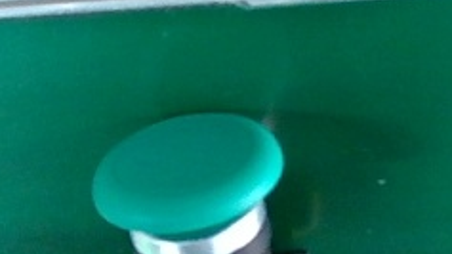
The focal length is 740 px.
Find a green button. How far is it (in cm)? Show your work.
Location: (191, 172)
Edges: (94, 192), (282, 161)
Size in the image = sqrt((282 - 94)^2 + (192 - 161)^2) = 191 px
Actual size: about 3.8 cm
Distance from the camera = focal length * actual size / size in the image = 740 * 3.8 / 191 = 14.7 cm
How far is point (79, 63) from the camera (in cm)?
16.0
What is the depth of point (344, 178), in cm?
16.6
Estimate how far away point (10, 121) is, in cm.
16.6
